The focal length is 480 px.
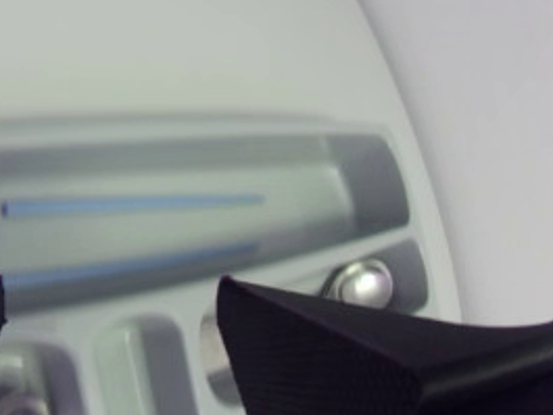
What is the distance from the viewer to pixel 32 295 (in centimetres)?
19.4

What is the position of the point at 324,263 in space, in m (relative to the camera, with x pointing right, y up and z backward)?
(0.029, -0.033, -0.277)

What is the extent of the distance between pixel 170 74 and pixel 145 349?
18.4 cm

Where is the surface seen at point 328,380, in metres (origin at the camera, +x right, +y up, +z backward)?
(0.010, -0.027, -0.072)

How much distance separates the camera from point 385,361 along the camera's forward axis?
0.197ft

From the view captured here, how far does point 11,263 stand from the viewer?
7.62 inches

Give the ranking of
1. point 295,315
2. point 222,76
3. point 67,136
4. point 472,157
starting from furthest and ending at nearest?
point 472,157, point 222,76, point 67,136, point 295,315

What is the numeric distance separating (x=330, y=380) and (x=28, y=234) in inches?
7.23

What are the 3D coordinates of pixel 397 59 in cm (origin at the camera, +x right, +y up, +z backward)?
(17.0, 18.7, -60.0)

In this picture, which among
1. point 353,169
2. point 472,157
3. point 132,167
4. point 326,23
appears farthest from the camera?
point 472,157

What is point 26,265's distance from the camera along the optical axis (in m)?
0.199

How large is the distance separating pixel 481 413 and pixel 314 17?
48.8 cm

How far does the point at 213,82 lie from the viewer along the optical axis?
0.335 m

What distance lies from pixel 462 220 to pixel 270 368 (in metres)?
0.540

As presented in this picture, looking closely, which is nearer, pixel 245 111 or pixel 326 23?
pixel 245 111

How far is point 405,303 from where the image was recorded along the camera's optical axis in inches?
14.33

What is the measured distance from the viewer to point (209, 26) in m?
0.354

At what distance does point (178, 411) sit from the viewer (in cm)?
20.4

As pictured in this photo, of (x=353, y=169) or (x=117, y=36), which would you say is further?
(x=353, y=169)

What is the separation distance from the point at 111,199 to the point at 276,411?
183mm

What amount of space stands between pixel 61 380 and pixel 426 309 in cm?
27.4

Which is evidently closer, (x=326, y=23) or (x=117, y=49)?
(x=117, y=49)

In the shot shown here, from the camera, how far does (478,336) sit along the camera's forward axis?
2.50 inches
